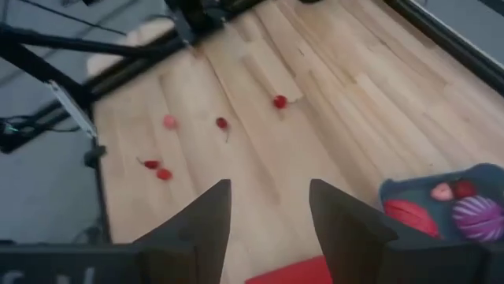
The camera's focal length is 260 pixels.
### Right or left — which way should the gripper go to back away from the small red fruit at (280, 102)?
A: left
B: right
A

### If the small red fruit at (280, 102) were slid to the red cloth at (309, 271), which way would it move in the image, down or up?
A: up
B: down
B

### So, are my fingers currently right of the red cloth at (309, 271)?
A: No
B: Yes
A

